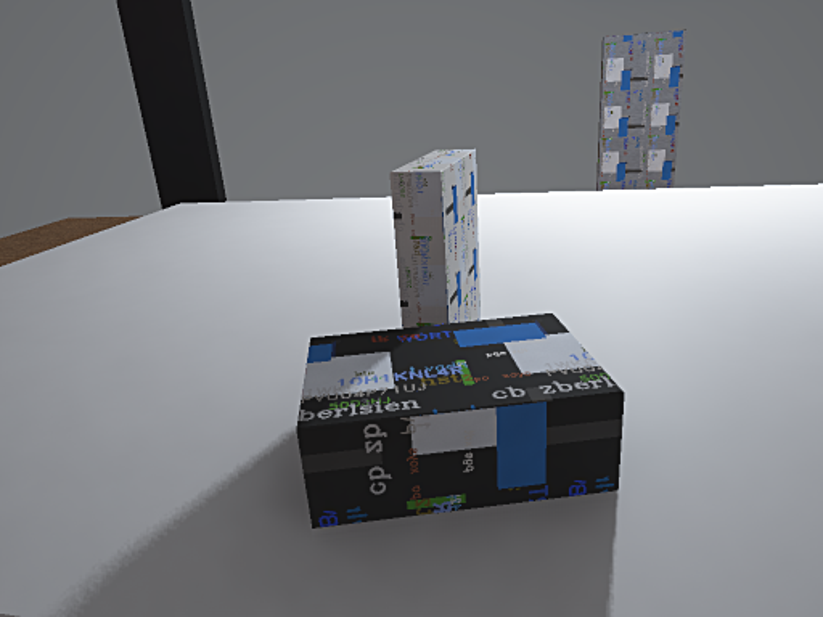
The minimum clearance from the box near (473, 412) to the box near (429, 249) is 0.03 metres.
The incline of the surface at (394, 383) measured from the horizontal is 0°.
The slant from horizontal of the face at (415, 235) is 90°.
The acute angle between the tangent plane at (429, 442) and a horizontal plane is 90°.
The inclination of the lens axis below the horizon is 21°.
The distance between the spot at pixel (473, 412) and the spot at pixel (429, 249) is 0.16 metres.
